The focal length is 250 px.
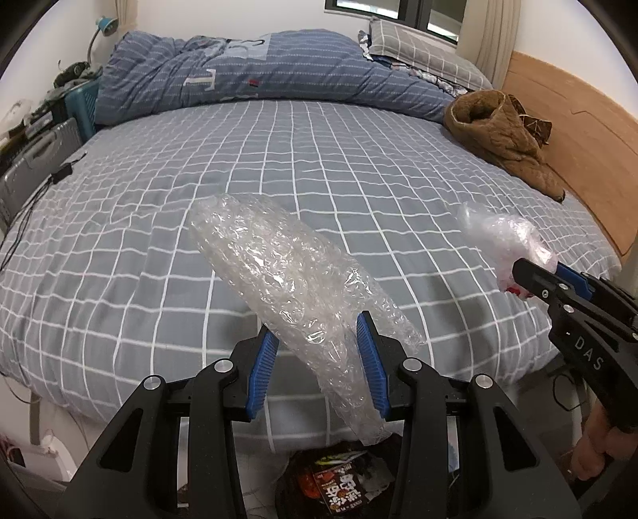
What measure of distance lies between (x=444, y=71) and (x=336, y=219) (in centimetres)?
101.6

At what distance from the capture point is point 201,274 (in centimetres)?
22.4

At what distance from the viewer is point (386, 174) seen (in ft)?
1.32

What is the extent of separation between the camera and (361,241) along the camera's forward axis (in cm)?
28.2

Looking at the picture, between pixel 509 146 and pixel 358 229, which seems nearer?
pixel 358 229

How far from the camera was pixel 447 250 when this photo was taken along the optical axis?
28.2cm

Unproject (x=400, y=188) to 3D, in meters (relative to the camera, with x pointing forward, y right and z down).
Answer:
(0.374, 0.138, -0.122)

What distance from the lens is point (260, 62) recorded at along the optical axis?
620 mm

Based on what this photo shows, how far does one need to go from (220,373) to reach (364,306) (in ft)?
0.26

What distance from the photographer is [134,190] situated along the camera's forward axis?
0.31 meters

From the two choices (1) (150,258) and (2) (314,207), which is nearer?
(1) (150,258)

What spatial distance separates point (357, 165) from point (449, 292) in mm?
285

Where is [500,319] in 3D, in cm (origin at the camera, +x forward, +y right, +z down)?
(21.7, 21.0, 6.5)

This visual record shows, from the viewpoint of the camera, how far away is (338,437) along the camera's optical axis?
171mm

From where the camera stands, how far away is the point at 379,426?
0.10 metres

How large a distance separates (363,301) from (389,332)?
0.02 metres

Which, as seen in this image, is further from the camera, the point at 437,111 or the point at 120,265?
the point at 437,111

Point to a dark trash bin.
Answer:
(338,479)
